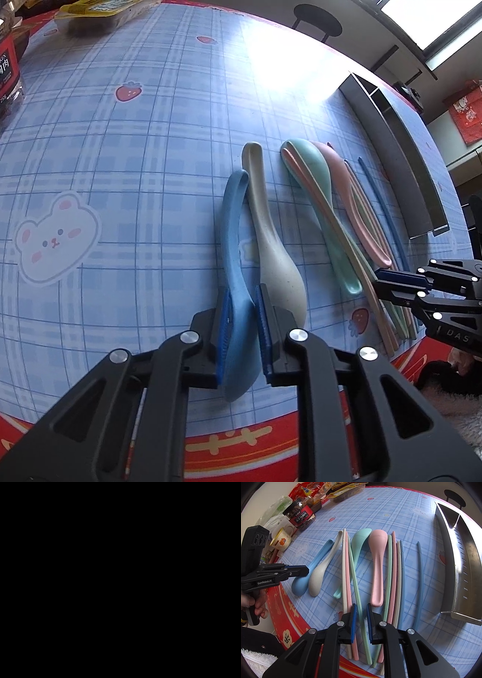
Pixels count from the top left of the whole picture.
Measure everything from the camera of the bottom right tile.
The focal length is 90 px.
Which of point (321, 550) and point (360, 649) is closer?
point (360, 649)

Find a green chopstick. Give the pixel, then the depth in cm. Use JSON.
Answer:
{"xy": [355, 578], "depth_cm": 13.7}

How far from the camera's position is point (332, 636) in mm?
61

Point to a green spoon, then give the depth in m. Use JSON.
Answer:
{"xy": [360, 541], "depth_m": 0.145}

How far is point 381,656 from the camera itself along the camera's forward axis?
0.098 meters

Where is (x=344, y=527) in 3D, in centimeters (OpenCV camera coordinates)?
(-4.3, -14.2, 20.6)

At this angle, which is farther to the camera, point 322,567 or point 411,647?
point 322,567

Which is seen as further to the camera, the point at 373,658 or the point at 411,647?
the point at 373,658

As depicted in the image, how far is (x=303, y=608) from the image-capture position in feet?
0.549

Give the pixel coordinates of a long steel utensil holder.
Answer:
[459, 557]

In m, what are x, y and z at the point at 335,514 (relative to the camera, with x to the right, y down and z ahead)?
(-0.091, -0.238, 0.252)

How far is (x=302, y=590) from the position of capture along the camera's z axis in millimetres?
167

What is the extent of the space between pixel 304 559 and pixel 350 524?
0.502ft

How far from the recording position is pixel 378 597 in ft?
0.389

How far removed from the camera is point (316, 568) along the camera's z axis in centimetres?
16.2

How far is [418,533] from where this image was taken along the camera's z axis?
5.59 inches

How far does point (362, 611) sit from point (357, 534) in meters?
0.129

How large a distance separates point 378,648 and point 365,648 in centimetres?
1.8

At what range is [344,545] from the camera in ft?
0.479

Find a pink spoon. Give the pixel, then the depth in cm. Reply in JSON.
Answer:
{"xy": [377, 560], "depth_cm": 14.0}

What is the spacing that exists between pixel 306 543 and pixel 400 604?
0.299 m

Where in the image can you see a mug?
(281, 540)
